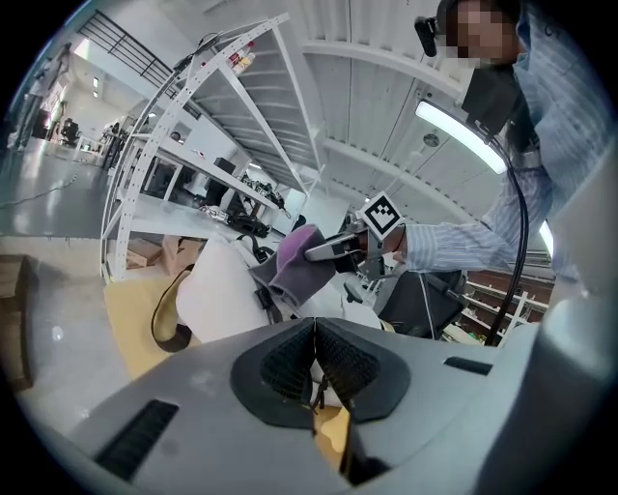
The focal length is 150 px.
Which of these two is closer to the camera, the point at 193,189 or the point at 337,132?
the point at 337,132

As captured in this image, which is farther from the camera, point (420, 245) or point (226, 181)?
point (226, 181)

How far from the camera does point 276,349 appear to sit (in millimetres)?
65

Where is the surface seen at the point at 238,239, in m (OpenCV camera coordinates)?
(-0.154, -0.017, 0.286)

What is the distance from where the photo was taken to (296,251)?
276 millimetres

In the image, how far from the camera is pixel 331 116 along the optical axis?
2.030m

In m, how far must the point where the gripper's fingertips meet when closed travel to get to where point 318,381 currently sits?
0.127

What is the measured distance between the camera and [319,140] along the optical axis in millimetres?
2505

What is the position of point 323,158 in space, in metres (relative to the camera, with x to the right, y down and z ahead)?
(0.300, -2.215, 3.296)

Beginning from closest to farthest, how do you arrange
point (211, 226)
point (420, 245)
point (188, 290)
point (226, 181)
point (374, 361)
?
point (374, 361) → point (188, 290) → point (420, 245) → point (226, 181) → point (211, 226)

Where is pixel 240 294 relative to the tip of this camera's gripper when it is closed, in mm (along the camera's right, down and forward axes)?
(-103, 10, 70)

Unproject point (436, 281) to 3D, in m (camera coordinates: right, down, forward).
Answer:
(0.559, 0.155, 0.528)

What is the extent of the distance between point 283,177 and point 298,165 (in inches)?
27.63

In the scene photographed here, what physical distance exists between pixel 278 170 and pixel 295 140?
0.437m

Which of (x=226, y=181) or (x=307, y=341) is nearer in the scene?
(x=307, y=341)

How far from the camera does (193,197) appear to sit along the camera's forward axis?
3.305 meters

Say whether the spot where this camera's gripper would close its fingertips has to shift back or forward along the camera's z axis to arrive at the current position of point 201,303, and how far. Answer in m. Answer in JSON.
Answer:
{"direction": "forward", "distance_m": 0.058}

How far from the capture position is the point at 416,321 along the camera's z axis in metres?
0.633

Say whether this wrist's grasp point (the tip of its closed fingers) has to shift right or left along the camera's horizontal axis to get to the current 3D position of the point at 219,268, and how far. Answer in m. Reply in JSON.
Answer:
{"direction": "left", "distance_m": 0.144}

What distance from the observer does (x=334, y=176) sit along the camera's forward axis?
4265mm

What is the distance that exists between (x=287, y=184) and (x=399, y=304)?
2.045 metres

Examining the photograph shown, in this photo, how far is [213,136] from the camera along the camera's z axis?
288.8cm

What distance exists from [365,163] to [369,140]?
1.622 feet

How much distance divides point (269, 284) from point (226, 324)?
4.02 inches

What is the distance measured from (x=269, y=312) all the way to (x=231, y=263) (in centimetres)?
9.7

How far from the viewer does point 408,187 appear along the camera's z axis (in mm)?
2801

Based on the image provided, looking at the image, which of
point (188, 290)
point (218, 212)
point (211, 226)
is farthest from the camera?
point (218, 212)
